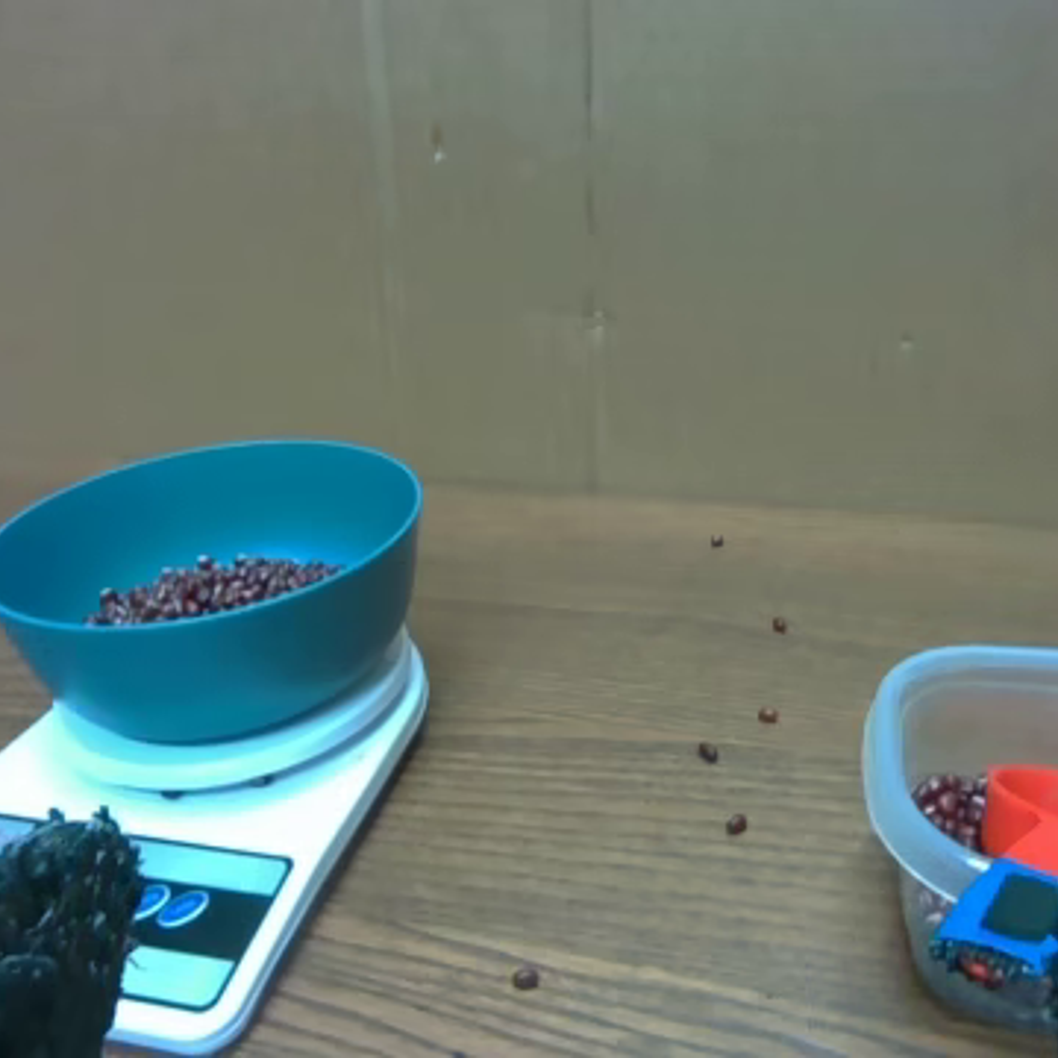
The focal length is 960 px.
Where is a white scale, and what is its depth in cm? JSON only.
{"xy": [242, 812], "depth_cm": 34.0}
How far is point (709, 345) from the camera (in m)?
0.60
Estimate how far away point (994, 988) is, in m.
0.27
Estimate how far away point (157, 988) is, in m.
0.28
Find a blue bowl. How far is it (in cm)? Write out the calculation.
Position in the image: (210, 677)
Opposite edges: (18, 648), (416, 534)
Apparent size = sqrt((416 - 18)^2 + (648 - 534)^2) = 414 px
True size: about 13.8 cm
Distance = focal length * true size / apparent size = 960 * 13.8 / 414 = 32.0 cm
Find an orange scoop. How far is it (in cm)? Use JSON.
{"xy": [1044, 818], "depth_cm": 26.3}
